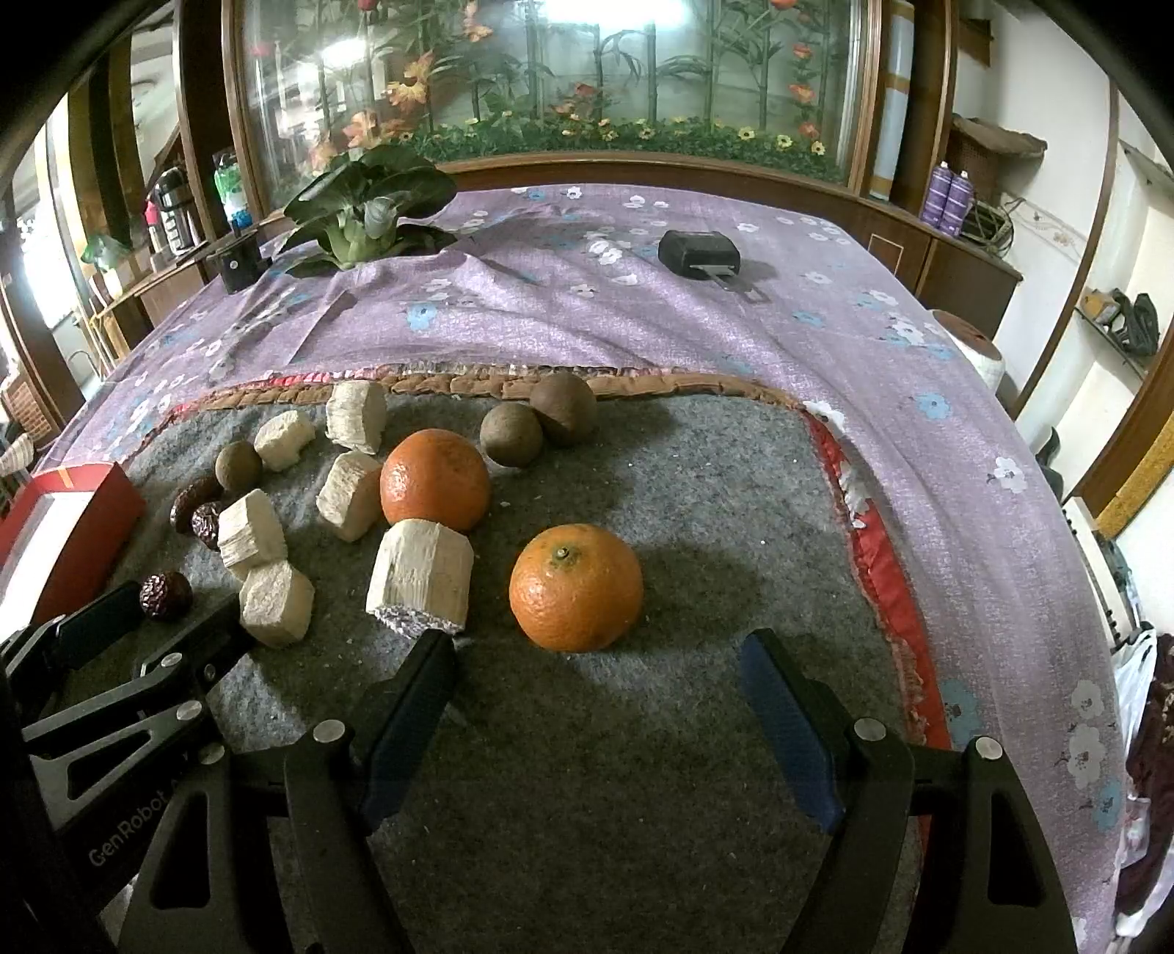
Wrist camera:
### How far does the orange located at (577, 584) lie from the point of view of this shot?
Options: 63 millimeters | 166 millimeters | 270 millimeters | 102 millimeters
102 millimeters

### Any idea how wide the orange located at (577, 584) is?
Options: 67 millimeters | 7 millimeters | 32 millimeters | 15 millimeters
32 millimeters

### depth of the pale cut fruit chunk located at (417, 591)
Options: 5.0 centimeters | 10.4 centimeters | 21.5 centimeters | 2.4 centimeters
10.4 centimeters

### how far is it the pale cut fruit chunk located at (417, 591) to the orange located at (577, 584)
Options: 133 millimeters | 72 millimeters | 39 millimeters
39 millimeters

